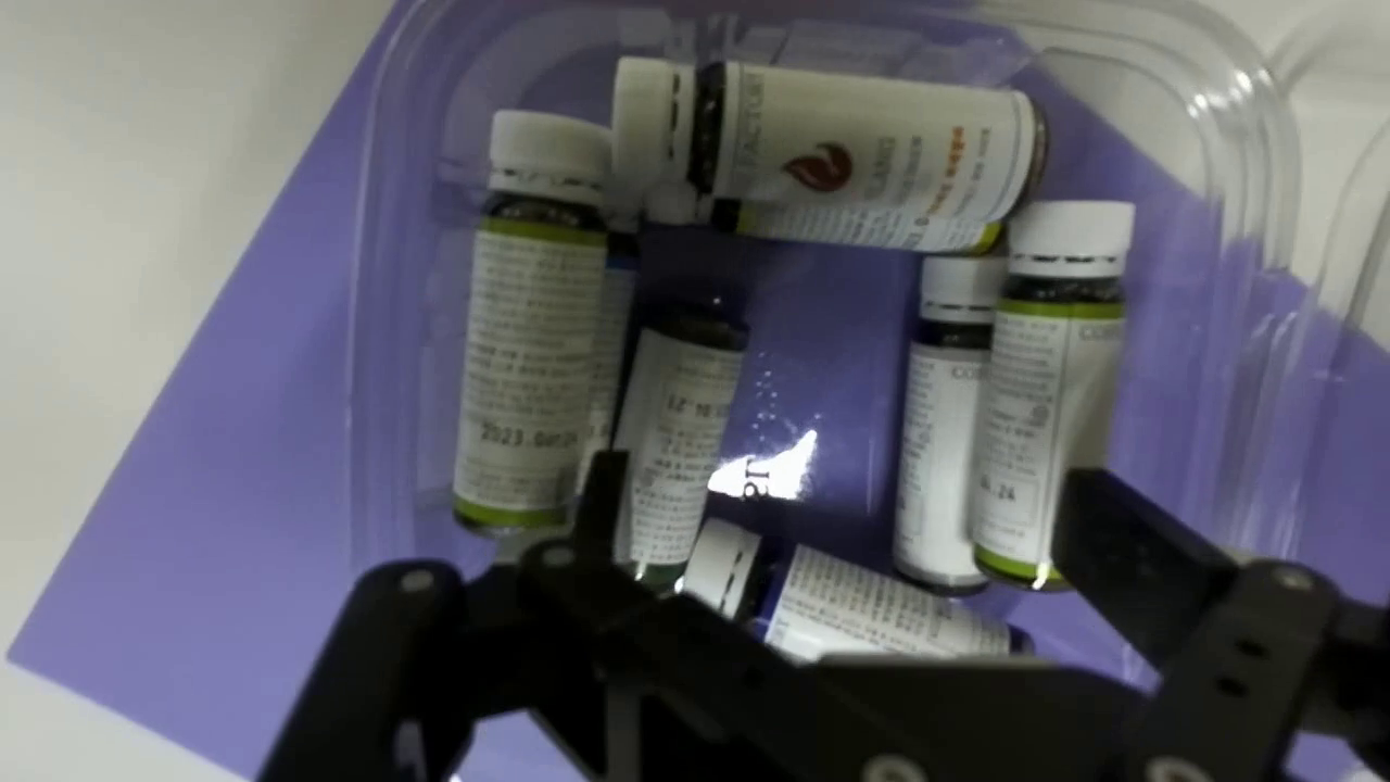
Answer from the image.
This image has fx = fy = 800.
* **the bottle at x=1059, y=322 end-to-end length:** 7.7 cm
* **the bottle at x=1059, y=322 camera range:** 15.6 cm
